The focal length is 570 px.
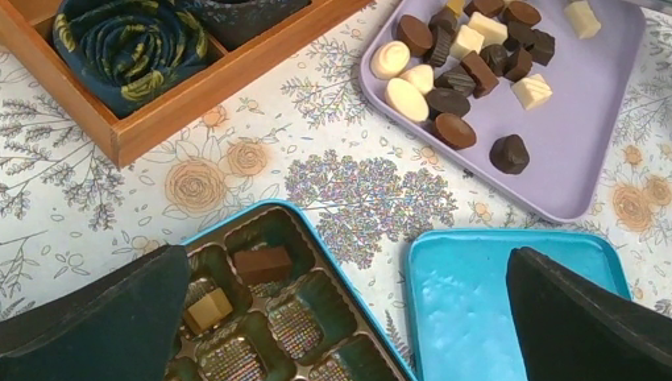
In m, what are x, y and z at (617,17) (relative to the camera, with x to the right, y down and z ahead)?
(0.294, -0.180, 0.575)

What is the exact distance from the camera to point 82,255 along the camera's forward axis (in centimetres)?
33.9

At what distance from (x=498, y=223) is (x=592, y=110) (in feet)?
0.543

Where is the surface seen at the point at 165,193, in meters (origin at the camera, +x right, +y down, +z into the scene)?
(-0.109, 0.002, 0.368)

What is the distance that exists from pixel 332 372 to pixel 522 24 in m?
0.358

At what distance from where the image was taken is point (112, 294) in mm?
105

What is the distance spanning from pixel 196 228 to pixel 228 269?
0.056 meters

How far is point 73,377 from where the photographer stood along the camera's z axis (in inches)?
3.56

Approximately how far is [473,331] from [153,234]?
0.222 m

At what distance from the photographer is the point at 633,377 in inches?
3.21

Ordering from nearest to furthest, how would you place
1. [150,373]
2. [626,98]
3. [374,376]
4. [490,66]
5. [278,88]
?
1. [150,373]
2. [374,376]
3. [278,88]
4. [490,66]
5. [626,98]

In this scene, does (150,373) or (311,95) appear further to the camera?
(311,95)

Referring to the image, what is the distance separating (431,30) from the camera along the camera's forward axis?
47.3 centimetres

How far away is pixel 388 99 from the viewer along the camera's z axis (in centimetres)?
43.3

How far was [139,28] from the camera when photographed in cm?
36.2

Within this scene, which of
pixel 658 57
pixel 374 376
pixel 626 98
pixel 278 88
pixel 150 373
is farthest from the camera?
pixel 658 57

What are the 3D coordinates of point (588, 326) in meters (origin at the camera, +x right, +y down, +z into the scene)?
(0.044, 0.023, 0.096)

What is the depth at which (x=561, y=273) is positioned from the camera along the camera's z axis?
0.117m

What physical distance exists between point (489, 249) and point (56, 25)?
1.048ft

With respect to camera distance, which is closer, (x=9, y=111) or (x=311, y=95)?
(x=9, y=111)

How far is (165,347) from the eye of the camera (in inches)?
5.22

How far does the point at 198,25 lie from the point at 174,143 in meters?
0.079

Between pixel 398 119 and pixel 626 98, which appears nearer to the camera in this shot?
pixel 398 119
